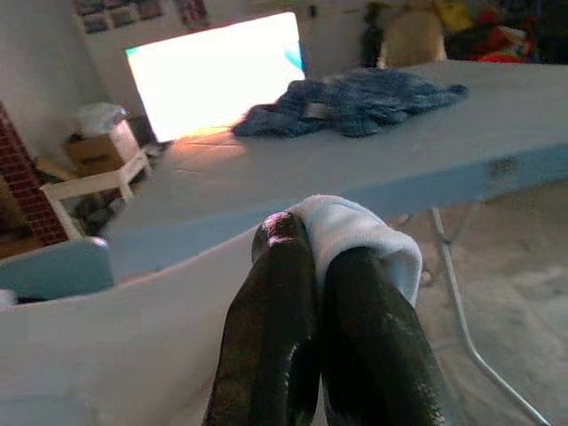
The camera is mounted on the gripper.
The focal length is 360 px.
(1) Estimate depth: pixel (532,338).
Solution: ~968 millimetres
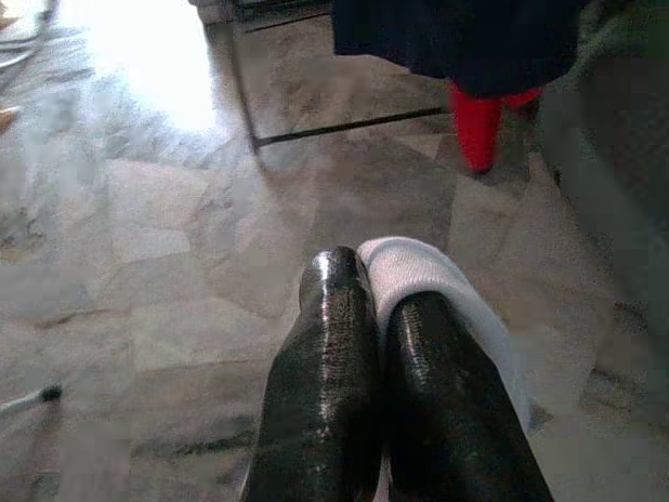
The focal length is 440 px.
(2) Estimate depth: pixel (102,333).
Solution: ~857 millimetres
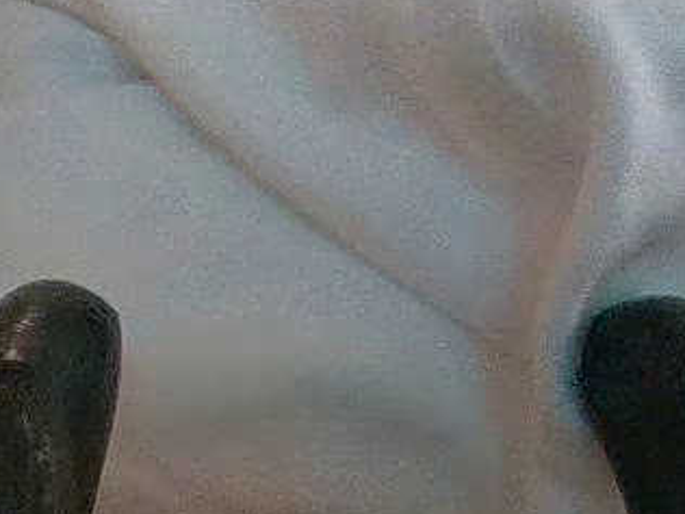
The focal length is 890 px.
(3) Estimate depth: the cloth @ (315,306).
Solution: ~111 millimetres
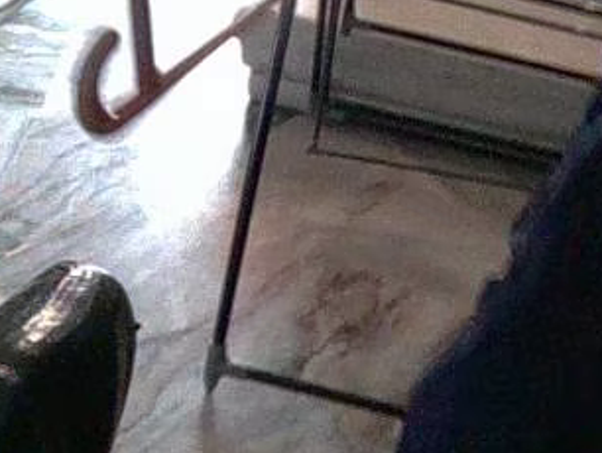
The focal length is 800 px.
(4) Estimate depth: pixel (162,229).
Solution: ~1241 millimetres
